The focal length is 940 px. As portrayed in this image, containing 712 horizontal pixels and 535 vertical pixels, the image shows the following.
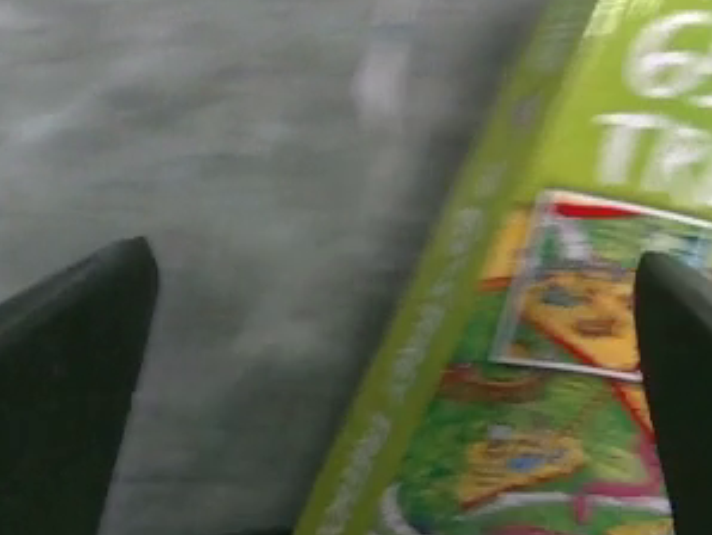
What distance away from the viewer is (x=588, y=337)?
0.19 metres

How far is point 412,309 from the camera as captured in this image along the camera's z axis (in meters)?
0.20

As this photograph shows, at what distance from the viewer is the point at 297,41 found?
0.754ft

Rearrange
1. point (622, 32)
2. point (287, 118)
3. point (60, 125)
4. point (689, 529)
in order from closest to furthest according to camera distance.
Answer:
point (689, 529), point (622, 32), point (60, 125), point (287, 118)

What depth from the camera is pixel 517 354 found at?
0.19m

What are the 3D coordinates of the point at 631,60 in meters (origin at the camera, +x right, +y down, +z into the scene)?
(0.051, -0.038, 0.167)

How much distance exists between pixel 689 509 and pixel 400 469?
91mm

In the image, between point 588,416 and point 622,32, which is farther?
point 588,416

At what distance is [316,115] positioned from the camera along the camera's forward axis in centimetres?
23.5

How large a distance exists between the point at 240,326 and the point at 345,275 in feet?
0.10

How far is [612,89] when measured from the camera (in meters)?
0.17

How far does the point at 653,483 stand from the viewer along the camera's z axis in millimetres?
207

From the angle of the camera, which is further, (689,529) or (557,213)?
(557,213)

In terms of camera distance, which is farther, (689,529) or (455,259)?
(455,259)

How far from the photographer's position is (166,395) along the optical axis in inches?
8.97

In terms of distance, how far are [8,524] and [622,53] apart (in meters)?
0.12

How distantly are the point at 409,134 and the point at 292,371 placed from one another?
0.224ft

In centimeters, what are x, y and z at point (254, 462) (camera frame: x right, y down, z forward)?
(-2.4, 4.7, 24.0)

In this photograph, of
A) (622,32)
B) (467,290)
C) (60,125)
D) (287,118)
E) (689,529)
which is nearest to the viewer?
(689,529)

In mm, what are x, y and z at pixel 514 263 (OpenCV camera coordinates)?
(31, -1, 184)

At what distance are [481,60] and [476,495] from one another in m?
0.12

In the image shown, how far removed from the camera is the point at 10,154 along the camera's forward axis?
205 mm

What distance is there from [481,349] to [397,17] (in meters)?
0.10
